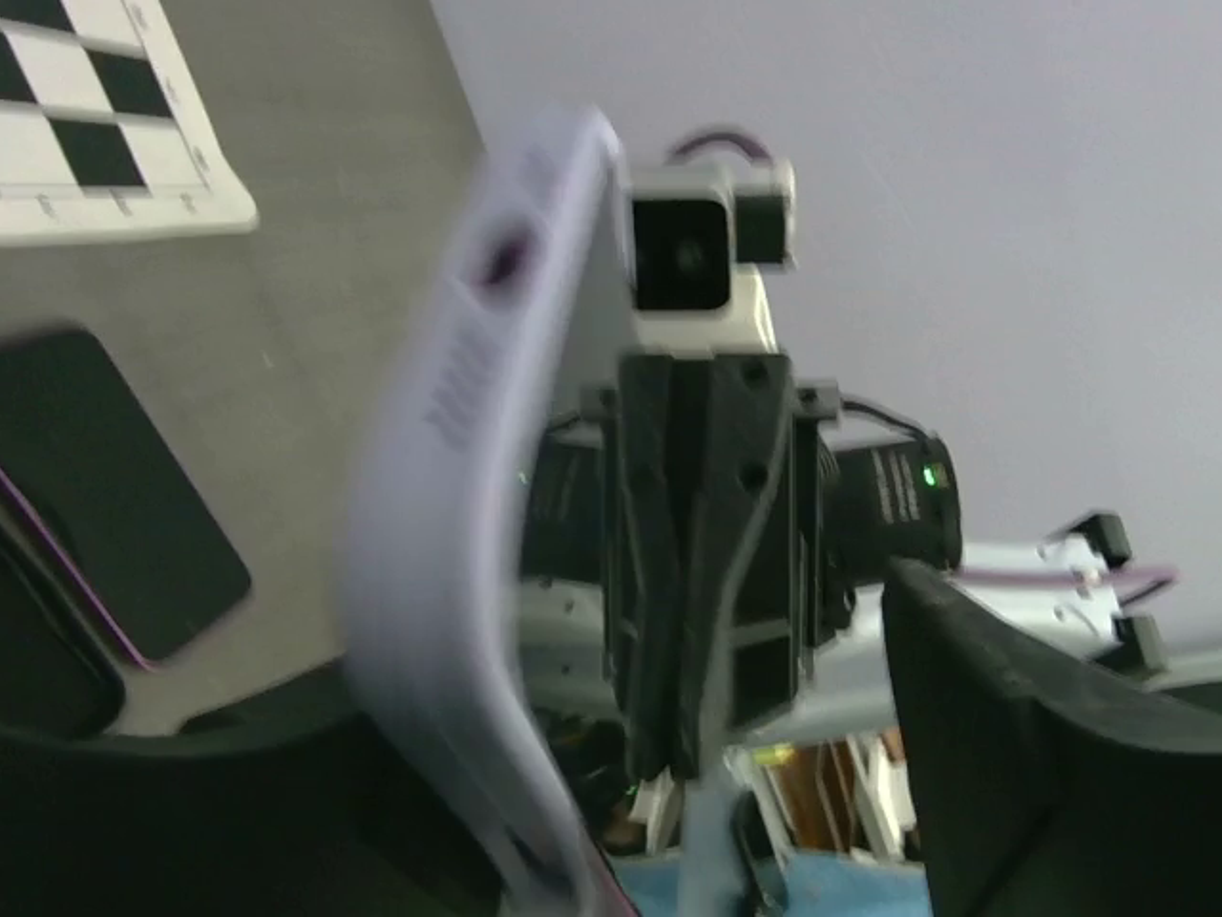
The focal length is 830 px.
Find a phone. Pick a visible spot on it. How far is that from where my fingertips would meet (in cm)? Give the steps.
Where the fingertips would meet: pixel (711, 562), depth ≈ 14.9 cm
Phone: pixel (41, 409), depth ≈ 33.5 cm
Ahead = object depth - fingertip depth = 33.5 - 14.9 = 18.6 cm
Right of the fingertips ≈ -28.0 cm
Down from the fingertips ≈ -3.9 cm
Distance = √(ahead² + right² + down²) = √(18.6² + (-28.0)² + (-3.9)²) = 33.8 cm
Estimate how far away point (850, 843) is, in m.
1.287
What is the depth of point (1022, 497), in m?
0.840
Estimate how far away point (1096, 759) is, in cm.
6.2
